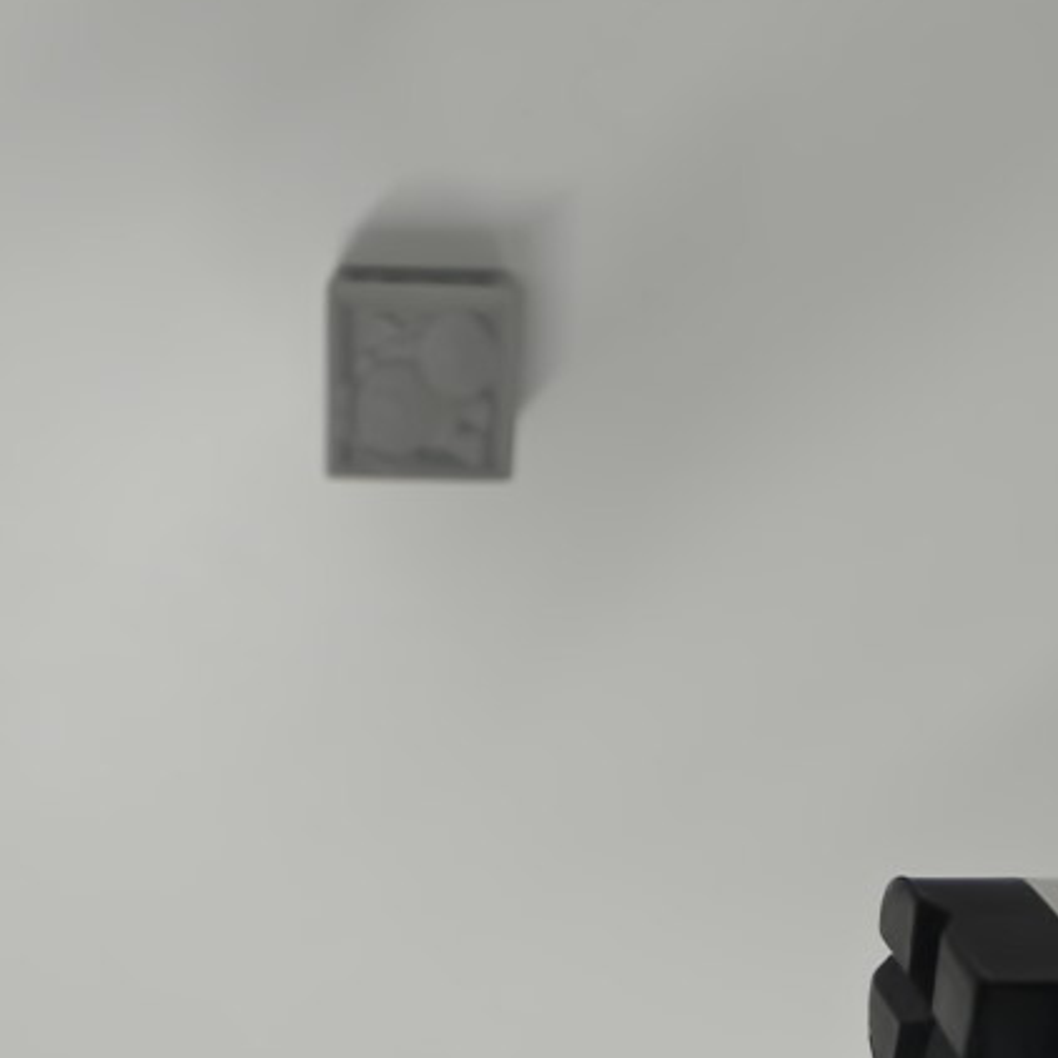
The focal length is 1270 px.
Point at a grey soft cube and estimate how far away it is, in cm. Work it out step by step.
Location: (422, 337)
Edges: (329, 372), (515, 372)
Apparent size = 515 - 329 = 186 px
Physical size ~ 5.2 cm
Distance = focal length * physical size / apparent size = 1270 * 5.2 / 186 = 35.5 cm
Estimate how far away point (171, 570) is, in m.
0.423
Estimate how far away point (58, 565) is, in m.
0.423
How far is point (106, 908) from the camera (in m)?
0.463
